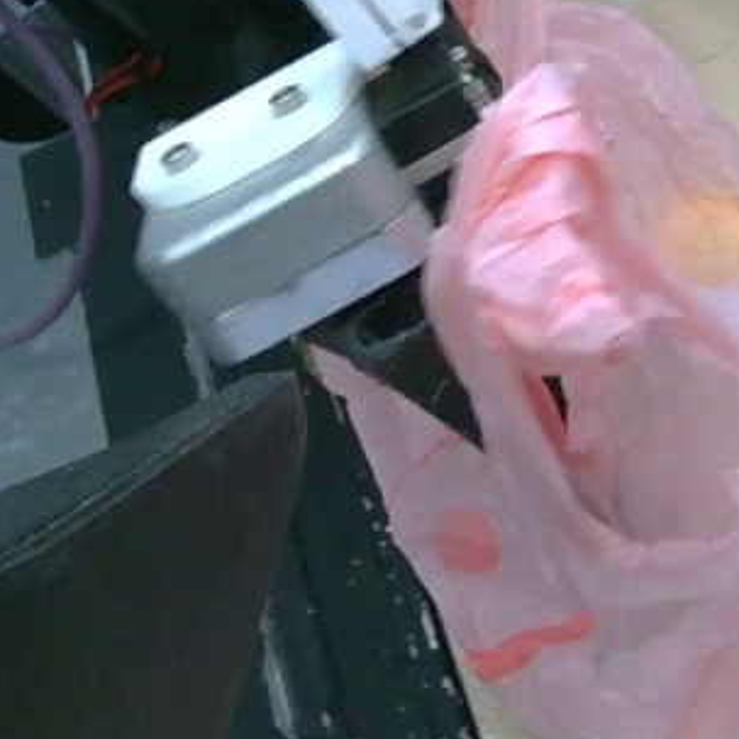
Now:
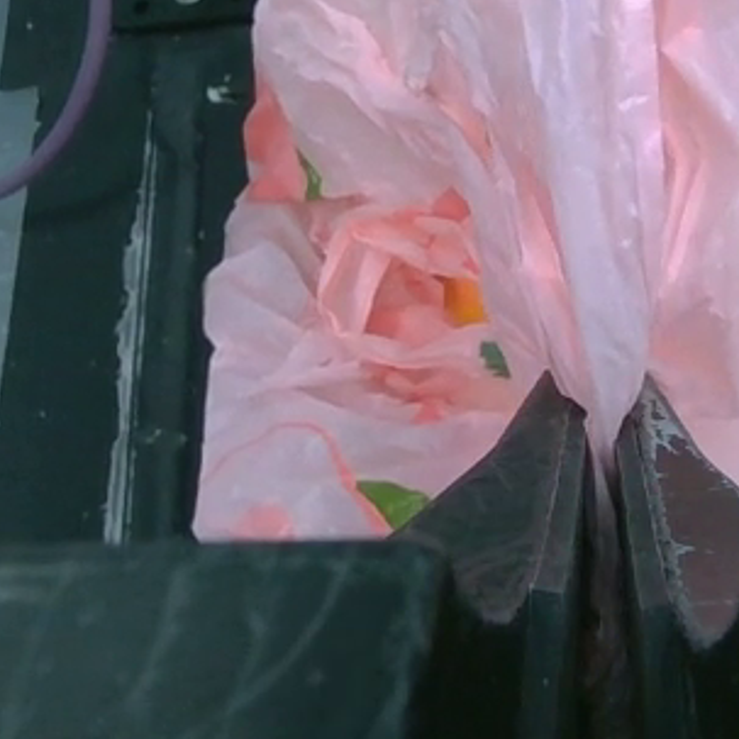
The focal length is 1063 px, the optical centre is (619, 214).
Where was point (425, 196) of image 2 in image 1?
hidden
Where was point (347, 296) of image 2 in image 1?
hidden
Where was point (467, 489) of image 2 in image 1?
on the gripper
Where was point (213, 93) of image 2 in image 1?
hidden
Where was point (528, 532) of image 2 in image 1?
on the gripper
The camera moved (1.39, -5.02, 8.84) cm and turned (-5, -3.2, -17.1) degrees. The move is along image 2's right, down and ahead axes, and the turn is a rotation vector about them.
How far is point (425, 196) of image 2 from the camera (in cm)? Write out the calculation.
Match in image 1: hidden, so can't triangulate
Depth by eye ≈ 25.4 cm
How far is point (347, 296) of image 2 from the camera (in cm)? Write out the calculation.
Match in image 1: hidden, so can't triangulate
Depth by eye ≈ 26.2 cm
